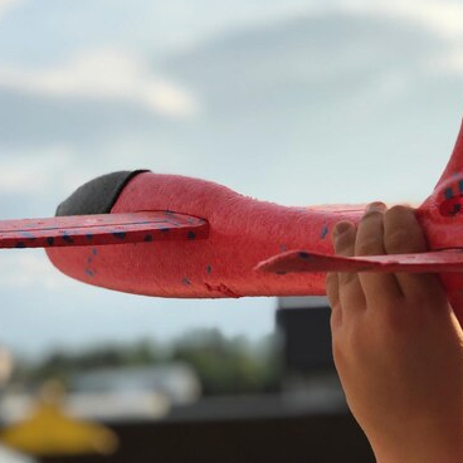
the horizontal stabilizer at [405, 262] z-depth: 62.7 cm.
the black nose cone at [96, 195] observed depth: 87.4 cm.
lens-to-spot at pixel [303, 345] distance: 93.0 cm.
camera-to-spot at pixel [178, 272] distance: 83.5 cm.
